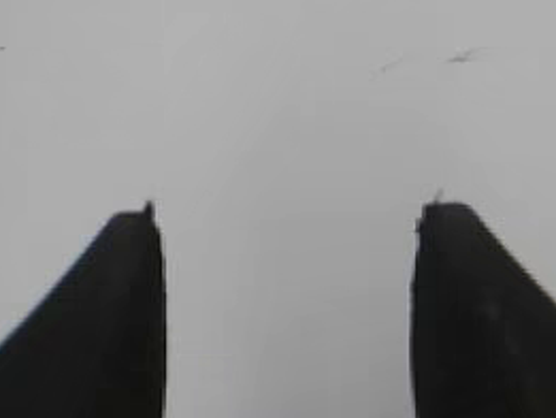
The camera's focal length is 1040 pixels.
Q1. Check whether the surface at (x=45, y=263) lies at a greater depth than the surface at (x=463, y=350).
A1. Yes

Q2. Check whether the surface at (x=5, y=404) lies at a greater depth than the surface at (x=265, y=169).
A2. No

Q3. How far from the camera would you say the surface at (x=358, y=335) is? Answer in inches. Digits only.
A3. 13.4

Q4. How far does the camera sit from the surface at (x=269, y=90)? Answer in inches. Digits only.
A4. 14.8

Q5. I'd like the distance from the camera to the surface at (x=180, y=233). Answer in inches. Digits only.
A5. 14.0

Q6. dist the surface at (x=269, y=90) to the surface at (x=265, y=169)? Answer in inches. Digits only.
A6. 1.3

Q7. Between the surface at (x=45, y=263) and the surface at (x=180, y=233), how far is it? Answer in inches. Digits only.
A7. 1.8

